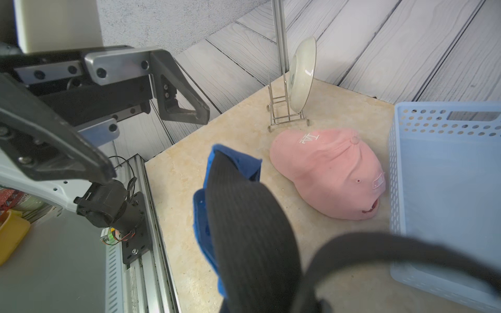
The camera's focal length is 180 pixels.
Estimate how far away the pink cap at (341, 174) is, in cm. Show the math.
Real size ≈ 19.1 cm
Endpoints: (284, 176), (383, 173)
Apparent size = √((383 − 284)² + (176 − 173)²) = 99 px
Depth = focal length × real size / apparent size = 180 × 19.1 / 99 = 34.7 cm
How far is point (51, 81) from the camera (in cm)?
13.1
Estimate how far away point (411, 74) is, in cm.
43.0
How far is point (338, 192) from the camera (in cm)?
31.3
